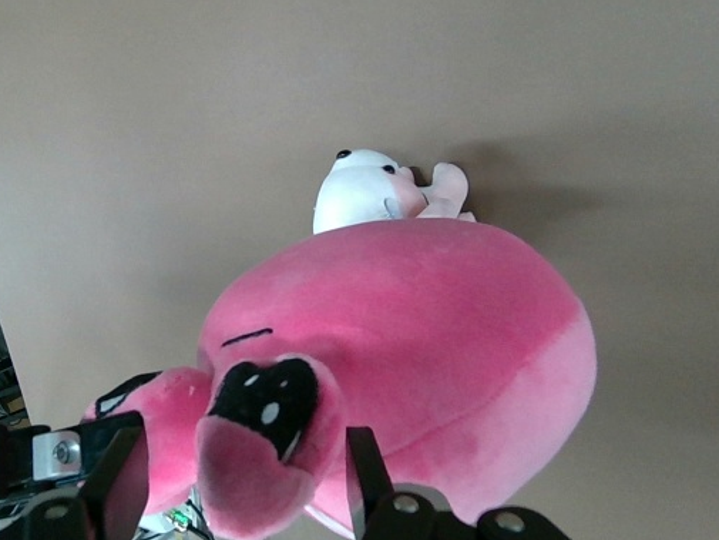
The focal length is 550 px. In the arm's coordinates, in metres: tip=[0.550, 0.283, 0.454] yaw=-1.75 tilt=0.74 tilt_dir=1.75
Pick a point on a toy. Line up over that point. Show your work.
Toy: at (419, 334)
Going straight down, the gripper lands at: (244, 450)
Error right in the image ≈ 0.016 m
Error up in the image ≈ 0.011 m
Image right, in the arm's axes = (cos(yaw), sin(yaw)) = (cos(-1.75), sin(-1.75)) = (-0.178, -0.984)
Image up, in the arm's axes = (-sin(yaw), cos(yaw)) = (0.984, -0.178)
Move = error right × image right + error up × image up = 0.016 × (-0.178, -0.984) + 0.011 × (0.984, -0.178) = (0.008, -0.018) m
Target = tip + move = (0.550, 0.283) + (0.008, -0.018) = (0.558, 0.265) m
Length of the move = √(0.008² + (-0.018)²) = 0.01970 m
Lined up already (within 0.02 m)? 0.01970 < 0.02, so yes
